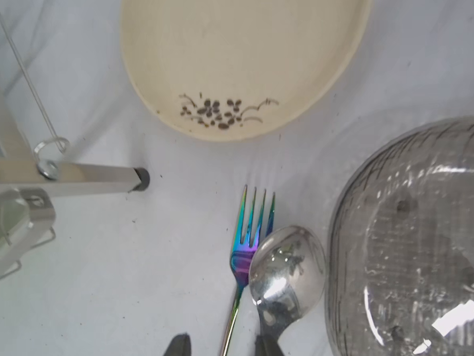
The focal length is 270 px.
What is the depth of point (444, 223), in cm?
14.1
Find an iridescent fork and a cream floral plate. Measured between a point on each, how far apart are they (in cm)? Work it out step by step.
Iridescent fork: at (245, 240), depth ≈ 17.7 cm
Cream floral plate: at (243, 31), depth ≈ 17.7 cm
Gap in the image plane ≈ 12.9 cm
Depth gap = 17.7 - 17.7 = 0.0 cm
Total distance = sqrt(gap in the image plane^2 + depth gap^2) = sqrt(12.9^2 + 0.0^2) = 12.9 cm
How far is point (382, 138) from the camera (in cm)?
15.4
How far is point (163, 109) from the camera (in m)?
0.181
